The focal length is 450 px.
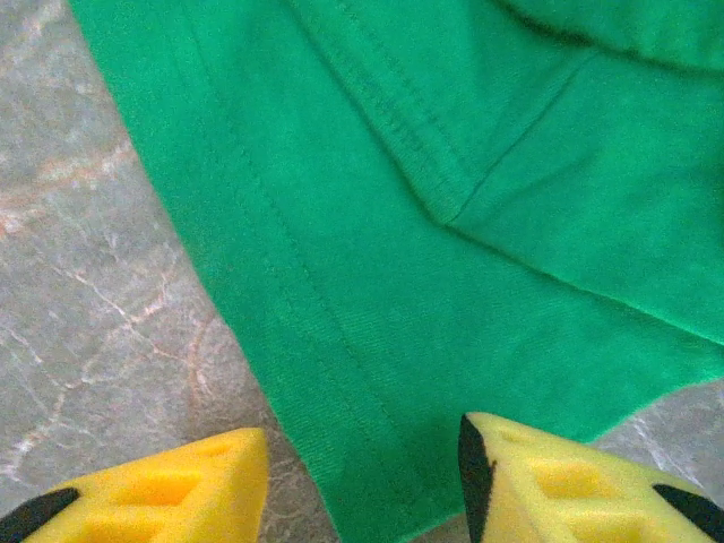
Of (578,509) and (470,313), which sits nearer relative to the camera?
(578,509)

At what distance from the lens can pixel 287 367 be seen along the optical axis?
3.80 inches

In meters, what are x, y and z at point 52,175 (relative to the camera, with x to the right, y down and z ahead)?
(-0.069, -0.022, 0.100)

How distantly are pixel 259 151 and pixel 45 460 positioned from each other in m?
0.082

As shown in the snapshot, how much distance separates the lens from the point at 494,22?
0.347 ft

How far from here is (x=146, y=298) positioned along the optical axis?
0.326 ft

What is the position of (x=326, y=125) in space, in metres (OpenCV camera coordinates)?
(-0.007, -0.033, 0.101)

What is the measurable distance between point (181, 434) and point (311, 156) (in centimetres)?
6.8

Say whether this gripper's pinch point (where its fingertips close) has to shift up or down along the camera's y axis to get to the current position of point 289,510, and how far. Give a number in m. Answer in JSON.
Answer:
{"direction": "down", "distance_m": 0.018}

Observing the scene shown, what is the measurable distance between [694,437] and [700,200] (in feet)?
0.181

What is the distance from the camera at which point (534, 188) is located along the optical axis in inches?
4.00

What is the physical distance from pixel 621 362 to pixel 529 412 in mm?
24

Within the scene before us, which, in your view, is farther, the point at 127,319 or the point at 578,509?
the point at 127,319

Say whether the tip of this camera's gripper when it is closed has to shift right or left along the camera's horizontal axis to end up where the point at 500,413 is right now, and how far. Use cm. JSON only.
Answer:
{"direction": "right", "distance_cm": 3.1}

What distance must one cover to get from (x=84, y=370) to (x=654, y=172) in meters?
0.138

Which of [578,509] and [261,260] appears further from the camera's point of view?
[261,260]

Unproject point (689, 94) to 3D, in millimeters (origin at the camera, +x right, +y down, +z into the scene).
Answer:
(80, -43, 106)

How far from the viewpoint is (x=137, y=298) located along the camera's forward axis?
99 millimetres

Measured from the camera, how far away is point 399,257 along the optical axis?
99mm

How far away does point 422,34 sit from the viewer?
0.103 metres

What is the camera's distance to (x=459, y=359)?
0.098 meters

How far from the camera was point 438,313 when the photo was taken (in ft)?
0.324

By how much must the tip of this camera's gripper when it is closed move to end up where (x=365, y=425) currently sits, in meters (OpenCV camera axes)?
(0.001, -0.002, 0.002)

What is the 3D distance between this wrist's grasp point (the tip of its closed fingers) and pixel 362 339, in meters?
0.020

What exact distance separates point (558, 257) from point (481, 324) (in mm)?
24
